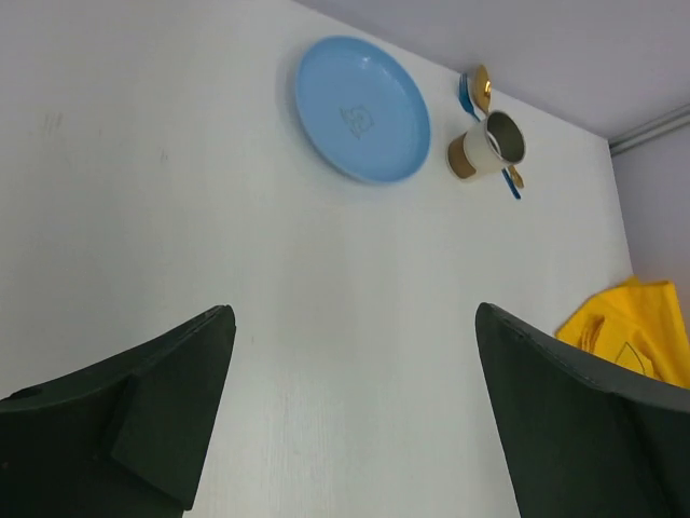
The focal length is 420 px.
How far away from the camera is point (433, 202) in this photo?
58.0cm

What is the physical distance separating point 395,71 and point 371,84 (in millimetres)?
41

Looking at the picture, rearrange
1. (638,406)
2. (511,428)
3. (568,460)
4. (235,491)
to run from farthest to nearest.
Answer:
(235,491)
(511,428)
(568,460)
(638,406)

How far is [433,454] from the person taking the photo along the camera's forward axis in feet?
1.583

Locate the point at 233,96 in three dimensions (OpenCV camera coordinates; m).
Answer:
(-0.130, -0.181, 0.465)

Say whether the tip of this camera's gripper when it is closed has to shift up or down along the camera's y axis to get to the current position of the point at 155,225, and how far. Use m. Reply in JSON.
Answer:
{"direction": "up", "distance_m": 0.052}

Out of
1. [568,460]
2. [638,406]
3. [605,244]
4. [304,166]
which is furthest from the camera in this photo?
[605,244]

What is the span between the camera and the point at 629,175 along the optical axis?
34.43 inches

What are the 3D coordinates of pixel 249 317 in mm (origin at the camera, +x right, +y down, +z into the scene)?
(-99, 57, 415)

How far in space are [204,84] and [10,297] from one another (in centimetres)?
27.4

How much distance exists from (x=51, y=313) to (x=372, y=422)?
31.9 cm

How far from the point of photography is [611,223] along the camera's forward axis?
2.664 feet

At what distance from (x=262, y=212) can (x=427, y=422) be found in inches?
12.00

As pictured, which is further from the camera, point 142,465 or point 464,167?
point 464,167

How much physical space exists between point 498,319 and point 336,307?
0.347 meters

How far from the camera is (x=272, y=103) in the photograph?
48.8 cm

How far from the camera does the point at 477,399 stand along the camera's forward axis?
0.534 metres

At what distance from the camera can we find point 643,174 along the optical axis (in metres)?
0.852

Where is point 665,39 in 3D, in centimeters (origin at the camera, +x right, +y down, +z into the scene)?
(46.7, -32.6, 61.8)

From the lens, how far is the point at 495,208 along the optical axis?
643 mm

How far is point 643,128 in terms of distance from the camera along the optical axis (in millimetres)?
843

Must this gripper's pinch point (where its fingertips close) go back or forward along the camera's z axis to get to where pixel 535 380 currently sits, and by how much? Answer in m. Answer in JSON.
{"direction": "back", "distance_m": 0.050}

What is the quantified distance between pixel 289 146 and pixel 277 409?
11.29 inches

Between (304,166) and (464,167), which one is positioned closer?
(304,166)

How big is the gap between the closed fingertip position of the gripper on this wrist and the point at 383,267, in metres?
0.363

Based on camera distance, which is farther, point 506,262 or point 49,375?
point 506,262

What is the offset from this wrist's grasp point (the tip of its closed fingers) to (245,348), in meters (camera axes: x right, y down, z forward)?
(-0.102, 0.066, 0.256)
